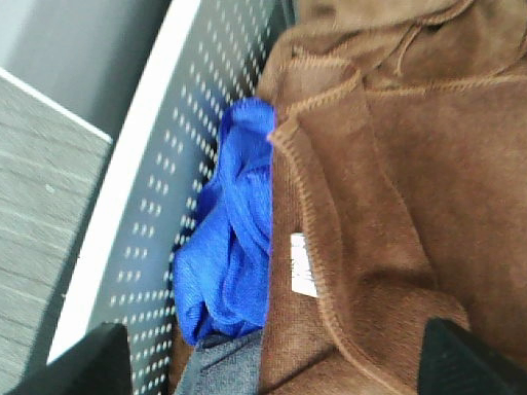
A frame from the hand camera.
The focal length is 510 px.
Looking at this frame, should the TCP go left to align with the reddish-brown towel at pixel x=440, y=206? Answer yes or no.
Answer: No
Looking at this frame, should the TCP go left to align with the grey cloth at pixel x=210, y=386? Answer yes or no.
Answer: Yes
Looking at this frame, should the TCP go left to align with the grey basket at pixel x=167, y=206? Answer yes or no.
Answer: Yes
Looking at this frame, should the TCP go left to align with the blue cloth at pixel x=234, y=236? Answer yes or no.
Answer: Yes
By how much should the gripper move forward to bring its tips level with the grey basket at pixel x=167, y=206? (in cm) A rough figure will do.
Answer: 12 cm
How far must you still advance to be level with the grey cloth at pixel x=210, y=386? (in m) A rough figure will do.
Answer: 0.11 m
